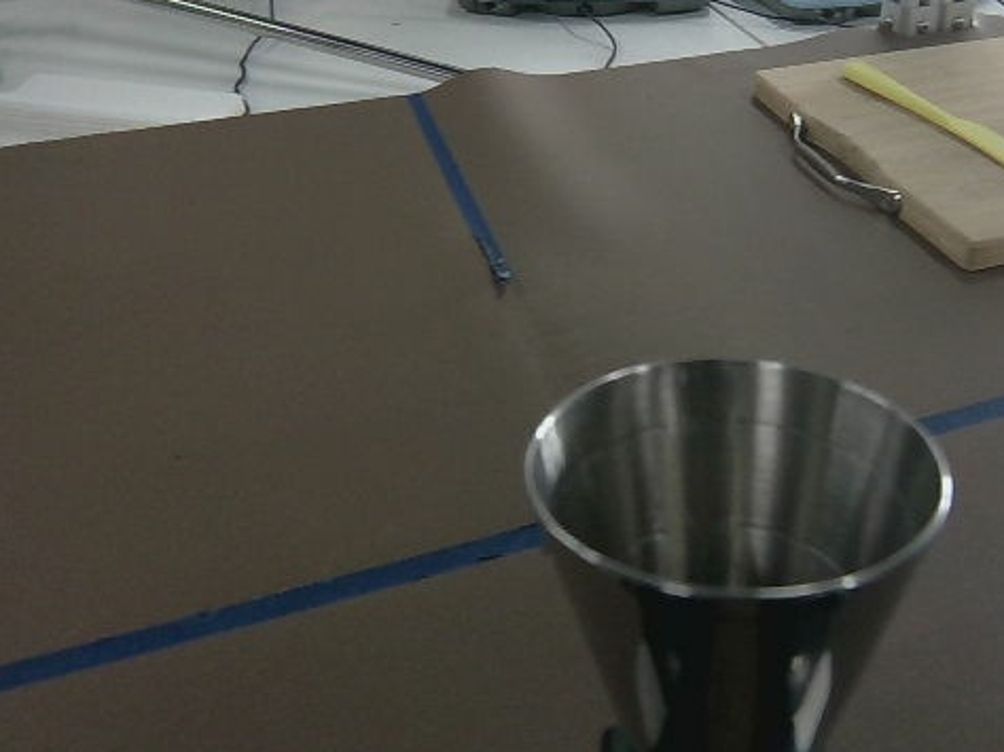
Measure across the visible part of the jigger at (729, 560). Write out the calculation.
Actual size ≈ 6.3 cm
Edges: (553, 560), (916, 560)
Apparent size = 916 − 553 = 363 px
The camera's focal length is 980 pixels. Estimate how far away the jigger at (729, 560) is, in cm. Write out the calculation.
Depth = focal length × actual size ÷ apparent size = 980 × 6.3 ÷ 363 = 17.0 cm
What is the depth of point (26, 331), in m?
0.43
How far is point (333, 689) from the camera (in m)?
0.29
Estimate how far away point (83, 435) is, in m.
0.38
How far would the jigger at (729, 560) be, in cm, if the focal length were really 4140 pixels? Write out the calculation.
Depth = focal length × actual size ÷ apparent size = 4140 × 6.3 ÷ 363 = 71.9 cm
